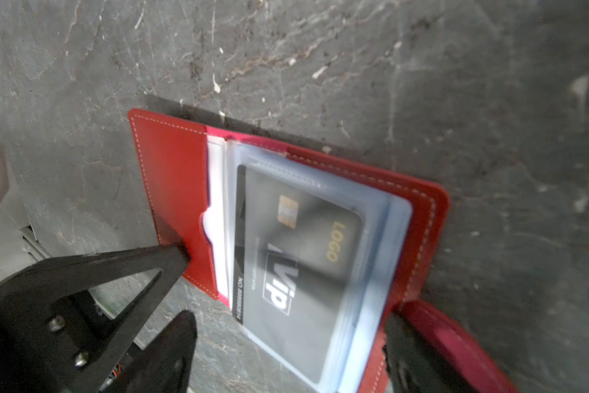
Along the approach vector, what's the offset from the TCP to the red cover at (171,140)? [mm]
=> 64mm
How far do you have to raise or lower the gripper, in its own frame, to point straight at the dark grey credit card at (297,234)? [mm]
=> up 27mm
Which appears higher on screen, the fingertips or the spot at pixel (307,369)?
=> the fingertips
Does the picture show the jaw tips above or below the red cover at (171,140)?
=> below
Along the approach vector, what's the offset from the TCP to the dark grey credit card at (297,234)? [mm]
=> 15mm
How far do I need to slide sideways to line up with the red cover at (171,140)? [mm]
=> left 61mm
